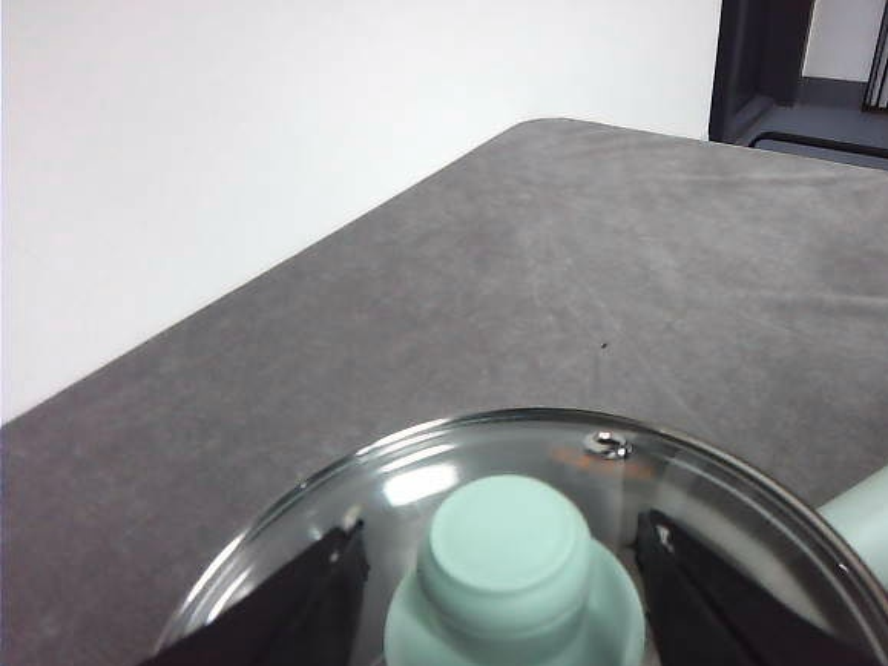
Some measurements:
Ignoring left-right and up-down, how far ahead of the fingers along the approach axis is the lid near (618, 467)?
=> 6.8 centimetres in the pointing direction.
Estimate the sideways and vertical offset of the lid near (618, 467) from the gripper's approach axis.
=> Move the gripper 3.2 centimetres right and 2.3 centimetres down.
